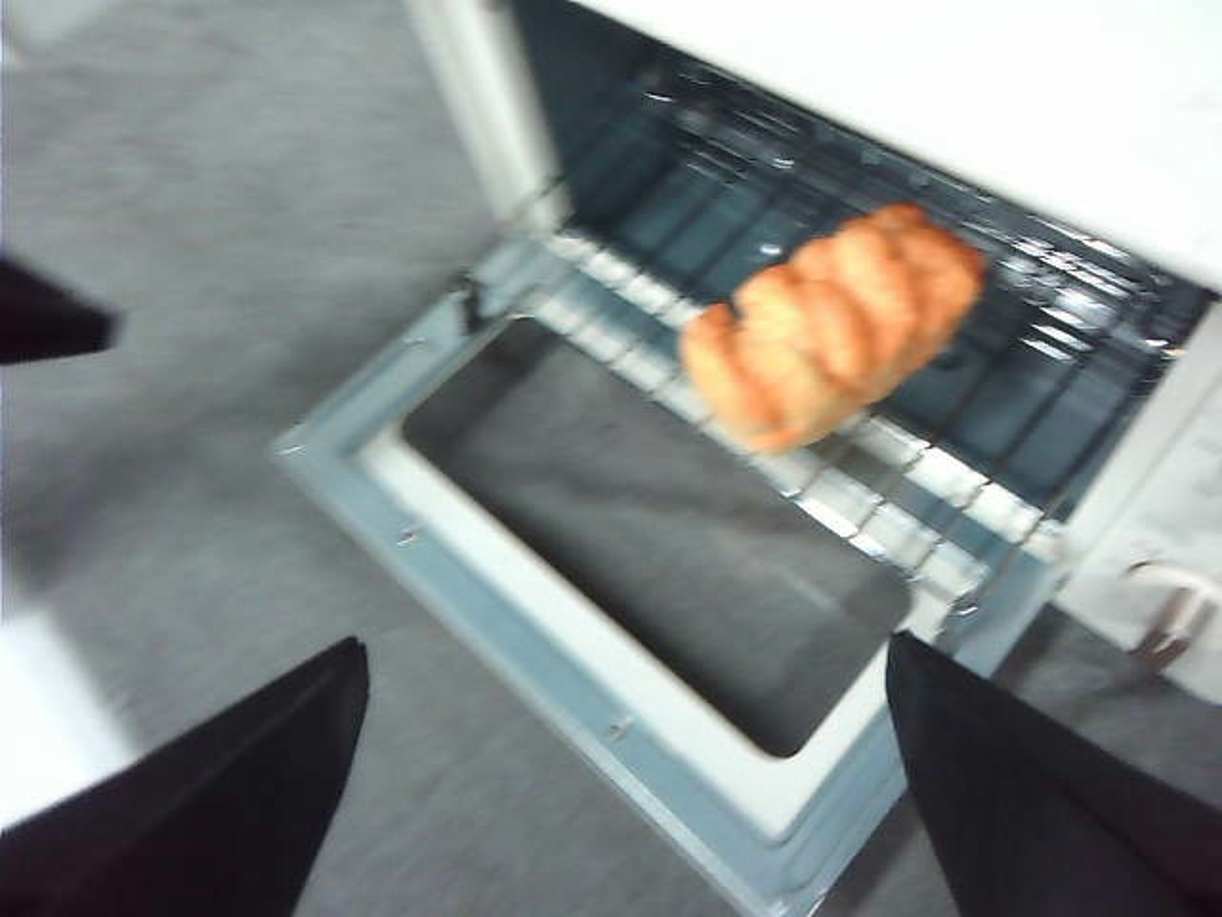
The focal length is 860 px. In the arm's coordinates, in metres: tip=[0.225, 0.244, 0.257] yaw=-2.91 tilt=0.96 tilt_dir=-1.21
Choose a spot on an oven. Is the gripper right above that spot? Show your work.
Oven: at (690, 597)
Spot straight below the gripper: (737, 874)
Error right in the picture ~ -0.014 m
Error up in the picture ~ 0.111 m
Picture right, in the arm's axes = (cos(yaw), sin(yaw)) = (cos(-2.91), sin(-2.91)) = (-0.973, -0.230)
Picture up, in the arm's axes = (-sin(yaw), cos(yaw)) = (0.230, -0.973)
Move = error right * picture right + error up * picture up = -0.014 * (-0.973, -0.230) + 0.111 * (0.230, -0.973) = (0.039, -0.105) m
New position = tip + move = (0.225, 0.244) + (0.039, -0.105) = (0.264, 0.139) m
Distance to move = sqrt(0.039**2 + (-0.105)**2) = 0.112 m
Lined up (within 0.02 m)? 0.112 >= 0.02, so no
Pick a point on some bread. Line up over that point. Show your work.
Bread: at (837, 323)
Spot straight below the gripper: (737, 874)
Error right in the picture ~ 0.050 m
Error up in the picture ~ 0.152 m
Picture right, in the arm's axes = (cos(yaw), sin(yaw)) = (cos(-2.91), sin(-2.91)) = (-0.973, -0.230)
Picture up, in the arm's axes = (-sin(yaw), cos(yaw)) = (0.230, -0.973)
Move = error right * picture right + error up * picture up = 0.050 * (-0.973, -0.230) + 0.152 * (0.230, -0.973) = (-0.014, -0.159) m
New position = tip + move = (0.225, 0.244) + (-0.014, -0.159) = (0.211, 0.085) m
Distance to move = sqrt((-0.014)**2 + (-0.159)**2) = 0.160 m
Lined up already (within 0.02 m)? 0.160 >= 0.02, so no
